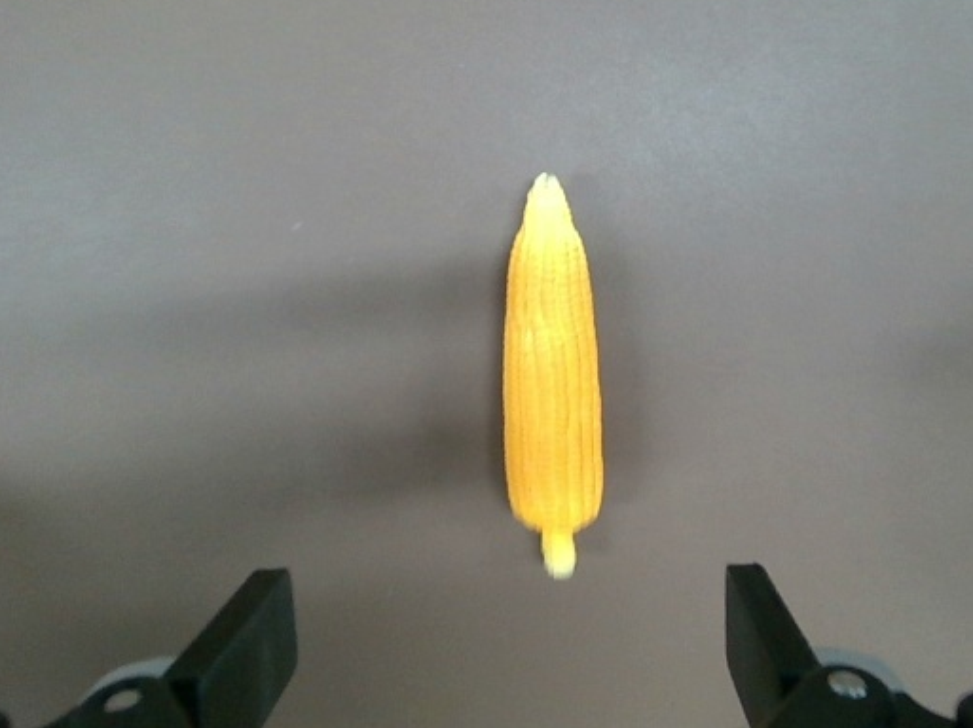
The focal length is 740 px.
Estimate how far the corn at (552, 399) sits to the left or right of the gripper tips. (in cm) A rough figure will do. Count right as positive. +1
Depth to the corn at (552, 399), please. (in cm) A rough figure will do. 36
